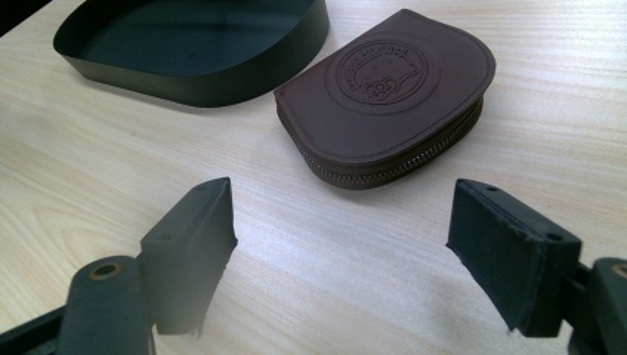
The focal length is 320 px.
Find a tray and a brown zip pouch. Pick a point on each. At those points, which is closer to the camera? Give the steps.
Tray: at (203, 53), depth ≈ 28.0 cm
Brown zip pouch: at (382, 105), depth ≈ 16.0 cm
Compare the depths: 16.0 < 28.0
Answer: brown zip pouch
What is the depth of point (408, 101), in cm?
15.7
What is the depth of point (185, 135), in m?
0.227
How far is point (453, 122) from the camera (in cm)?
15.1
